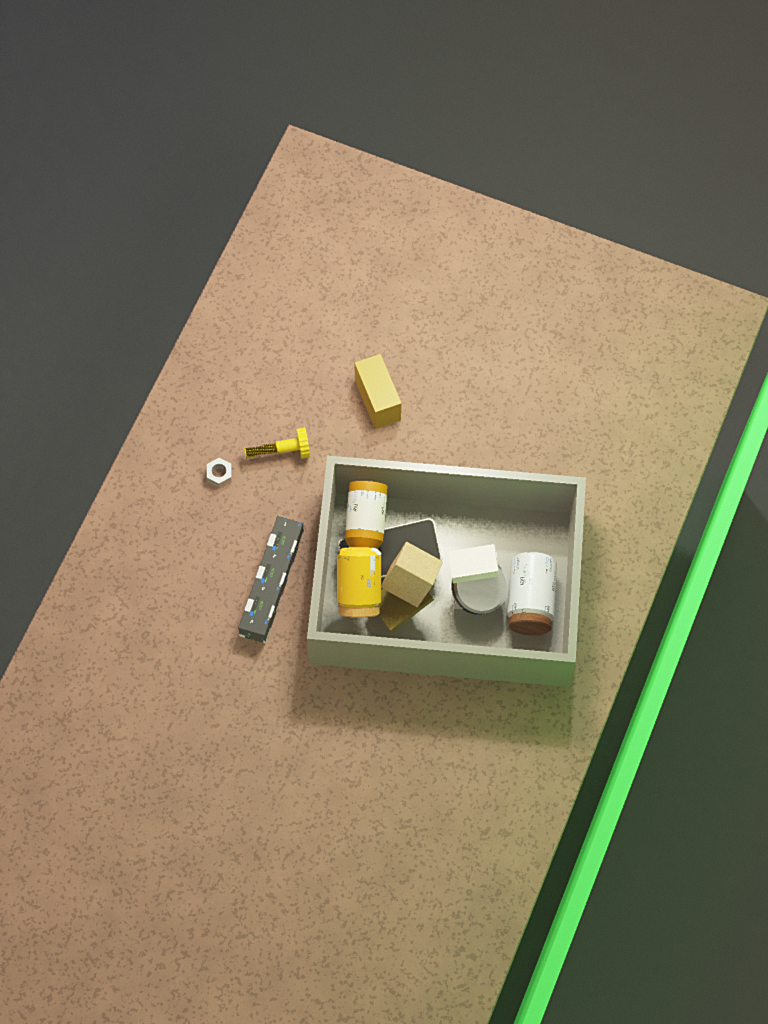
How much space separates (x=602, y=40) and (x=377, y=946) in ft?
7.51

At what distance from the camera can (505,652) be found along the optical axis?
295.8cm

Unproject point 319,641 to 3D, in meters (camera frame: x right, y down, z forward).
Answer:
(-0.096, 0.193, 2.971)

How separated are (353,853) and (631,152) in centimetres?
192.5

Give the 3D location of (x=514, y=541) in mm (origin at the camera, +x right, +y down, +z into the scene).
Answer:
(206, 47, 3153)

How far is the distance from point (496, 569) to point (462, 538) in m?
0.16

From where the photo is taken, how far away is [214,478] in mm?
3172

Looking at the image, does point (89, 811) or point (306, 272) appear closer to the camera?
point (89, 811)

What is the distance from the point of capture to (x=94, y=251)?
4.17m

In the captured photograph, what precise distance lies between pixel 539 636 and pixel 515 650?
14.1 cm

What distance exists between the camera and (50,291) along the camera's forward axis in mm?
4137

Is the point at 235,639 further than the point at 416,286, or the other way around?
the point at 416,286

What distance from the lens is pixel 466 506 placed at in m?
3.17

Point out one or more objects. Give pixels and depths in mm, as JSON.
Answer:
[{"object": "bottle", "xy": [365, 514], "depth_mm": 3037}, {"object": "box", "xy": [271, 579], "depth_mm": 3087}]

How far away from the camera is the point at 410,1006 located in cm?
287.5

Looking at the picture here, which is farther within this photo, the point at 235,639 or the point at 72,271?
the point at 72,271

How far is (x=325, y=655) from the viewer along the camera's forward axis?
9.938 feet

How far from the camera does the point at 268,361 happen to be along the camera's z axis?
10.748 feet
